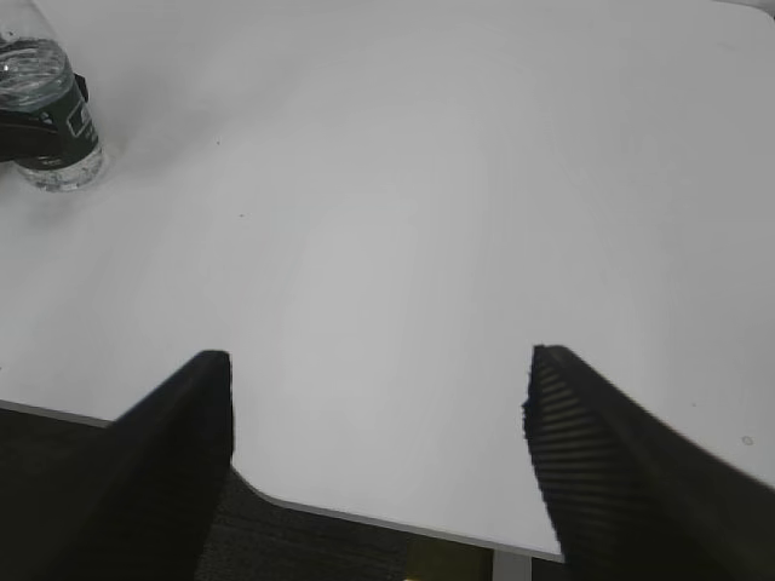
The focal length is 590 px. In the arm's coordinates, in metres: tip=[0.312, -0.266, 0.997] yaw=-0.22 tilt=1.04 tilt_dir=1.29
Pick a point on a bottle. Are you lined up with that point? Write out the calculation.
Bottle: pixel (39, 87)
Where the gripper would land if lowered straight down: (331, 573)
Offset right in the picture: about -0.197 m
Offset up in the picture: about 0.267 m
Picture right, in the arm's axes = (cos(yaw), sin(yaw)) = (cos(-0.22), sin(-0.22)) = (0.976, -0.218)
Picture up, in the arm's axes = (-sin(yaw), cos(yaw)) = (0.218, 0.976)
Move = offset right * picture right + offset up * picture up = -0.197 * (0.976, -0.218) + 0.267 * (0.218, 0.976) = (-0.134, 0.304) m
Target = tip + move = (0.312, -0.266) + (-0.134, 0.304) = (0.178, 0.038) m
Length of the move = sqrt((-0.134)^2 + 0.304^2) = 0.332 m
Lined up (within 0.02 m)? 0.332 >= 0.02, so no
